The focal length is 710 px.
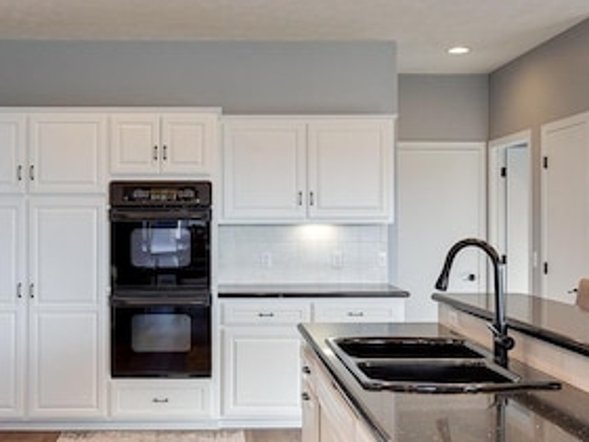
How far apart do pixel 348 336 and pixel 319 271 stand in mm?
2439

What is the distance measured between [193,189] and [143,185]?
318mm

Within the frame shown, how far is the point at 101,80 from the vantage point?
194 inches

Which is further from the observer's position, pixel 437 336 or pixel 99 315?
pixel 99 315

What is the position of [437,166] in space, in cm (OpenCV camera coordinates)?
(126, -49, 645)

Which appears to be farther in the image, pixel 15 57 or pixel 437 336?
pixel 15 57

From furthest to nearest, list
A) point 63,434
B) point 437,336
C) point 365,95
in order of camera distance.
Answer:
point 365,95
point 63,434
point 437,336

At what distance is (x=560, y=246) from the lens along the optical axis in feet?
16.8

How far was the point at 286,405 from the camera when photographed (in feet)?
14.9

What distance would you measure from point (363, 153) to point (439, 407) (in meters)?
3.23

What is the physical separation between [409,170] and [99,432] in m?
3.51

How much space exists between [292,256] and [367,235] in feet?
1.85

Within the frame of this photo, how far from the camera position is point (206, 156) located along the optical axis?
4474 millimetres

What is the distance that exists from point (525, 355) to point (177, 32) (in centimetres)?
337

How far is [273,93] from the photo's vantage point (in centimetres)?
505

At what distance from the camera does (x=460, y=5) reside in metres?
4.35

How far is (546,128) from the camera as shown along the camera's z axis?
532 cm

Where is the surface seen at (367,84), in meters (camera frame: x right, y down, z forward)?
(0.51, -0.98, 5.13)

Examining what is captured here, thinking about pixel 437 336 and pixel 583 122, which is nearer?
pixel 437 336

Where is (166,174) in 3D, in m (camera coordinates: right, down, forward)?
(-0.82, -0.29, 4.43)

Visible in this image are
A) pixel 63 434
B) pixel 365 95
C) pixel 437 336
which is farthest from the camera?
pixel 365 95

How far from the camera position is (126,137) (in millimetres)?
4410

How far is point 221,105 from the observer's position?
4.99 m
